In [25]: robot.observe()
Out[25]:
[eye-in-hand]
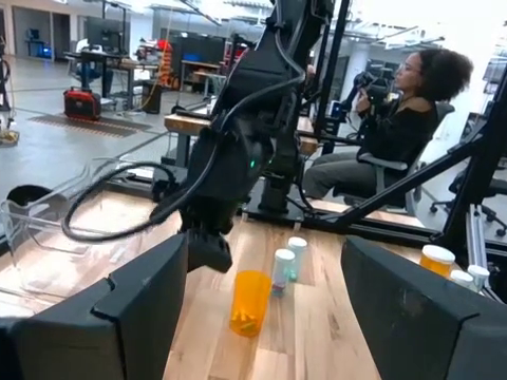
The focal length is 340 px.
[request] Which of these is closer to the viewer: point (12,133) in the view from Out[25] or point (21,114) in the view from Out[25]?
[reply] point (12,133) in the view from Out[25]
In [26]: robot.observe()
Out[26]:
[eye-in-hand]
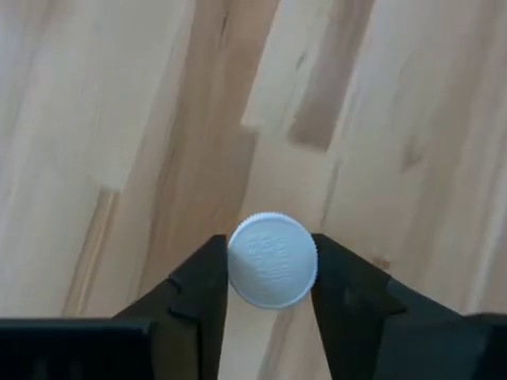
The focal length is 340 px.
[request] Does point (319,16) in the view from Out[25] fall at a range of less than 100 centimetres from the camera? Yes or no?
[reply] yes
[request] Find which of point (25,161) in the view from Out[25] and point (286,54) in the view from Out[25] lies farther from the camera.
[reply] point (25,161) in the view from Out[25]
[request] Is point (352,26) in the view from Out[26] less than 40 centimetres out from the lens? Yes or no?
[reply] yes
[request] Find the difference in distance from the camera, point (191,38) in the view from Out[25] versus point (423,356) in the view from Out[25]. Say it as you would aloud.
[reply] four hundred fifty-one centimetres
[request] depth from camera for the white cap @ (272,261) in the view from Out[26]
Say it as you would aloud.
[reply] nine centimetres
